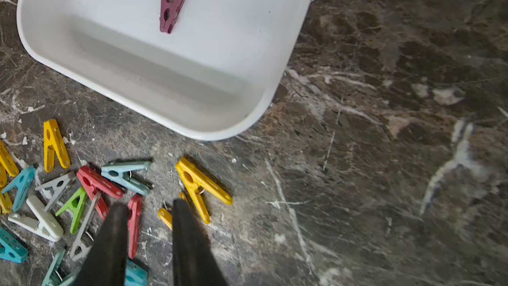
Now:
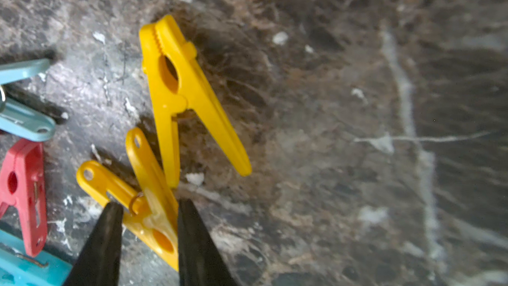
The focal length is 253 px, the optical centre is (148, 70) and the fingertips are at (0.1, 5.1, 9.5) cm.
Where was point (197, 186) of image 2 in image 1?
[208, 223]
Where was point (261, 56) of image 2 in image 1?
[228, 166]
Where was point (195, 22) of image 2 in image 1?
[205, 152]
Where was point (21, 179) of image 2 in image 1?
[134, 213]
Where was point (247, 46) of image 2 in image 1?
[223, 162]
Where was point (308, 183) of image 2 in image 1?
[252, 222]
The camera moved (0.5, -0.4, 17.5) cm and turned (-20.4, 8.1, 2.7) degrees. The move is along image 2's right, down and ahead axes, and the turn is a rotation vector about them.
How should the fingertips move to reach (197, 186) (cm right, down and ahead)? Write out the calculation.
In image 1: (208, 223)
Lens distortion: small, but non-square pixels can throw off triangulation
Depth by eye ≈ 10.1 cm
Right of the camera ≈ 2.0 cm
Down from the camera ≈ 4.3 cm
Offset = (right, down, depth) - fingertips = (2.0, 4.3, 10.1) - (0.1, 5.1, 9.5) = (1.9, -0.8, 0.6) cm
Between the fingers? maybe
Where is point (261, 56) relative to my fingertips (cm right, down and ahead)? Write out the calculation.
In image 1: (228, 166)
Lens distortion: small
Corrected for the turn = (228, 166) rotated by (20.4, -8.1, -2.7) degrees = (188, 67)
Disparity in x = 188 - 261 = -73 px
Pixels from centre = 188 - 148 = 40 px
Depth = (focal length · move right - pixels from centre · move ahead) / disparity = (253 · 0.5 - 40 · 17.5) / (-73) = (126.5 - 700) / (-73) = -573.5 / (-73) = 7.9 cm
Right of the camera = (x - centre x) · depth / focal length = (261 - 148) · 7.9 / 253 = 3.5 cm
Down from the camera = (y - centre y) · depth / focal length = (56 - 70) · 7.9 / 253 = -0.4 cm
Offset = (right, down, depth) - fingertips = (3.5, -0.4, 7.9) - (0.1, 5.1, 9.5) = (3.4, -5.5, -1.6) cm
Between the fingers? no
